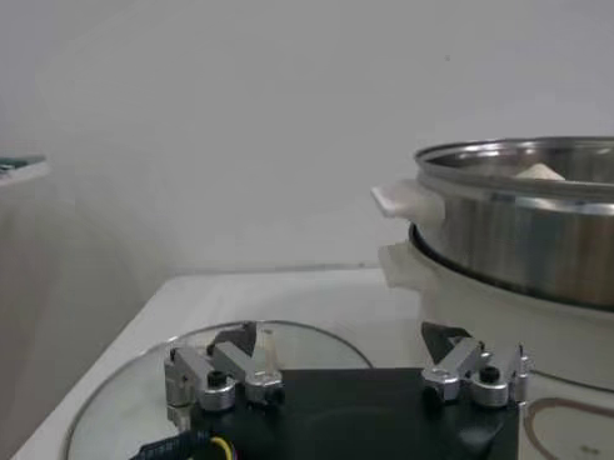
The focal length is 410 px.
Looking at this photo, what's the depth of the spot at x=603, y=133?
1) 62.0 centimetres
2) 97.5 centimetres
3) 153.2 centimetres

1)

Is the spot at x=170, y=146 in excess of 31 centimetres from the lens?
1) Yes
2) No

1)

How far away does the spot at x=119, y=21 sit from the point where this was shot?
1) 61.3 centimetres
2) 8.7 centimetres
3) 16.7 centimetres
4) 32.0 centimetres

1)

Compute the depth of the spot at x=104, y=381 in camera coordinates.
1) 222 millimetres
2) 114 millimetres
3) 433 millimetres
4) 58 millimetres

3)

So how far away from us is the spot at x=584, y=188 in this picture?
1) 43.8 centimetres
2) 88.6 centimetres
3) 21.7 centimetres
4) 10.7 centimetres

3)

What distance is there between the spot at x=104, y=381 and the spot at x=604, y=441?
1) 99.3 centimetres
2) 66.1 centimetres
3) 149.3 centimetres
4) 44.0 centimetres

4)

